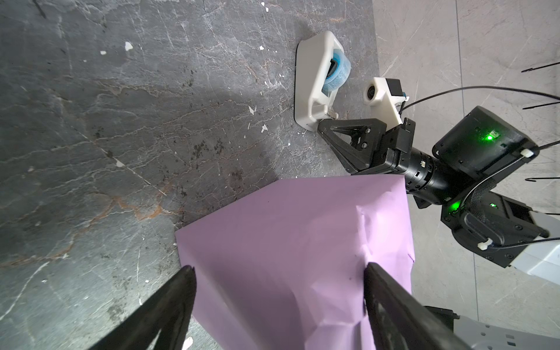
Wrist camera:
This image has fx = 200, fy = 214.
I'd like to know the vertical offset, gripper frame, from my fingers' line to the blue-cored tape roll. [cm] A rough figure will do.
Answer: up 8 cm
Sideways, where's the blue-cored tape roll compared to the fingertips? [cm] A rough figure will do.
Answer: right 8 cm
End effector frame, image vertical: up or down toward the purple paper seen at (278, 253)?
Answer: up
